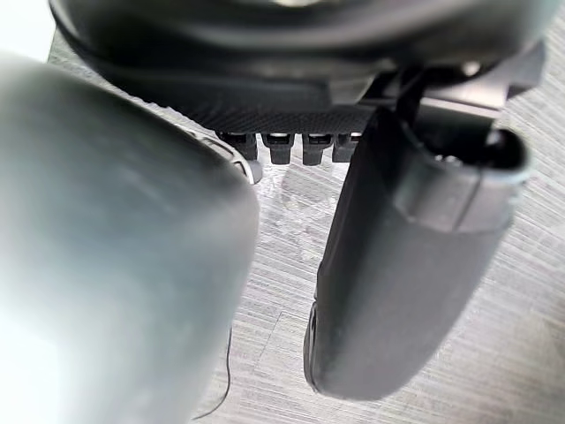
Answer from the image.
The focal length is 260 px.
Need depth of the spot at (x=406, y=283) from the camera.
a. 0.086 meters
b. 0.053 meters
b
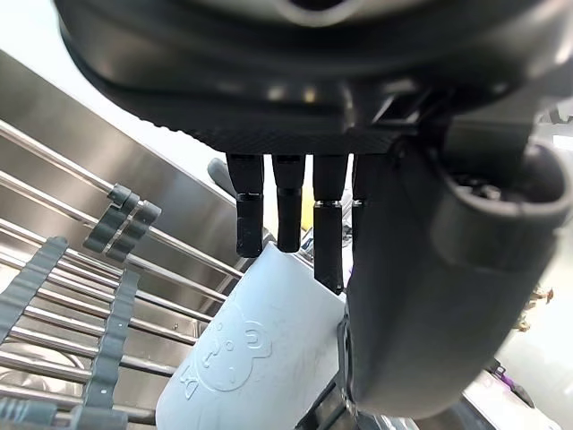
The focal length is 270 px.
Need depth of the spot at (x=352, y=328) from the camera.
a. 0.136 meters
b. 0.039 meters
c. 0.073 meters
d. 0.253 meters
c
